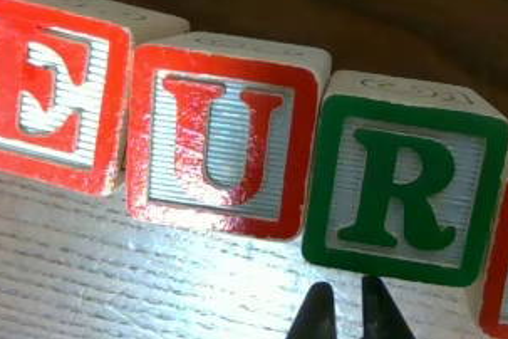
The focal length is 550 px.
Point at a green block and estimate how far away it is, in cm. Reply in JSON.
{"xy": [413, 136], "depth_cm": 8.5}
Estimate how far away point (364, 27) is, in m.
0.11
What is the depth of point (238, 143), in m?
0.09
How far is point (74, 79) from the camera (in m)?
0.09
